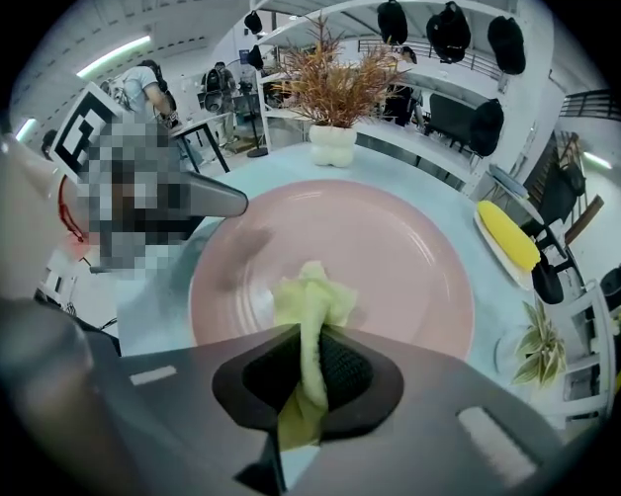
> Give me the range from the camera to point (435, 295). Answer in mm. Digits only.
114
> Find the depth of the plate located at (392, 241). Answer in mm. Digits only.
161
> Judging by depth only, is point (414, 295) nearer to the viewer than the crumpled yellow cloth located at (310, 299)?
no
> I'd like the distance from the camera to point (240, 215). Answer in mm. Digits only.
156
> What's nearer the camera in this picture, point (202, 314) or point (326, 263)?
point (202, 314)
> Between point (240, 215) and point (430, 319), what's the distance (mm)? Digits only.
217
